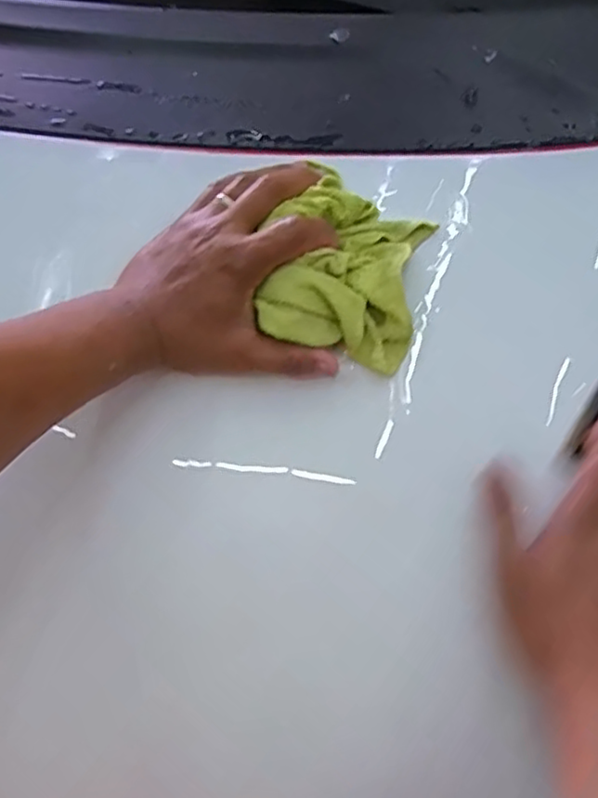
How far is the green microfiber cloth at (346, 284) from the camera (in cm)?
45.8
